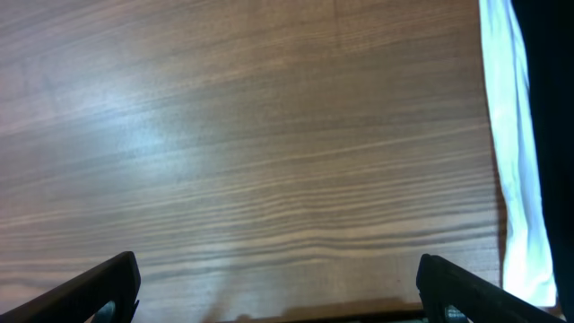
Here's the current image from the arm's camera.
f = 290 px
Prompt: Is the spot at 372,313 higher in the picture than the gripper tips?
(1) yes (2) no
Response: 2

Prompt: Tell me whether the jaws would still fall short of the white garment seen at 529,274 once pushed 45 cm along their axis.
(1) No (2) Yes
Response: 1

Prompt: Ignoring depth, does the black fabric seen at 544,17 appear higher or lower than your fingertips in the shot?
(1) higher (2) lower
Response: 1

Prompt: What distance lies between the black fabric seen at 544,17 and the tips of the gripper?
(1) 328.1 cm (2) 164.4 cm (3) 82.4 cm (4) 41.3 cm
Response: 4

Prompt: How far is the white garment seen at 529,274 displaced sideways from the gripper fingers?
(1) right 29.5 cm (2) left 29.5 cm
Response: 1

